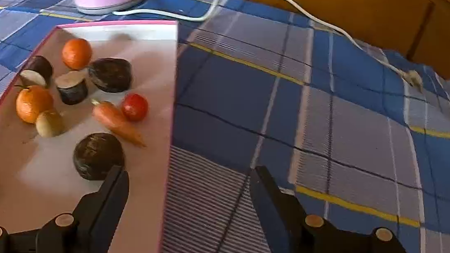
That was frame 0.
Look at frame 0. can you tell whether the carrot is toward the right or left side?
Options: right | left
left
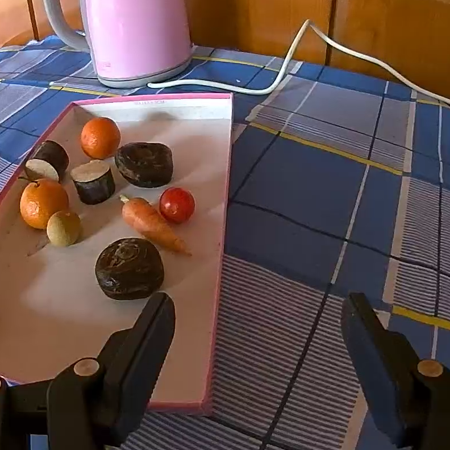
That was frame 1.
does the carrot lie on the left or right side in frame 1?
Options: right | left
left
